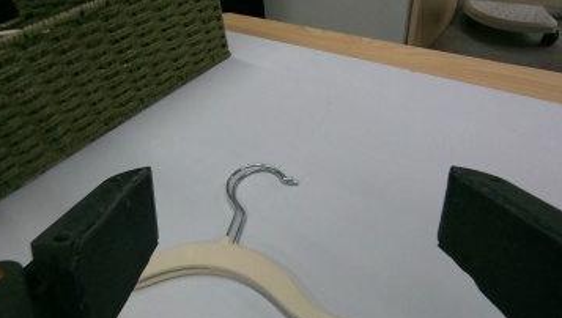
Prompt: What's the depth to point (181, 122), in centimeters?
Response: 35.9 centimeters.

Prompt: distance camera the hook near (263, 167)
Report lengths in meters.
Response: 0.295 meters.

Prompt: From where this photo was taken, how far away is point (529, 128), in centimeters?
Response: 29.5 centimeters.

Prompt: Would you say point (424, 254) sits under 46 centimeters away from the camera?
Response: Yes.

